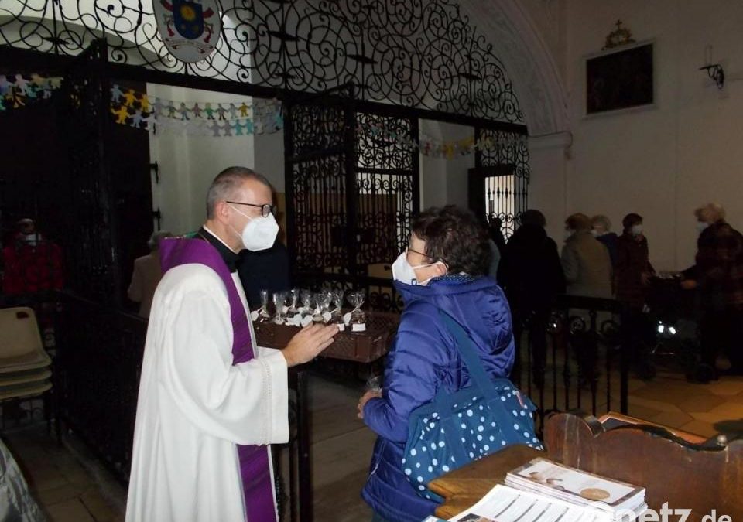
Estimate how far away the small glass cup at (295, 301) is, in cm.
350.6
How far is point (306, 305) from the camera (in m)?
3.481
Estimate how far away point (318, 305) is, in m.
3.279
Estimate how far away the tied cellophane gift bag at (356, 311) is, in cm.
314.6
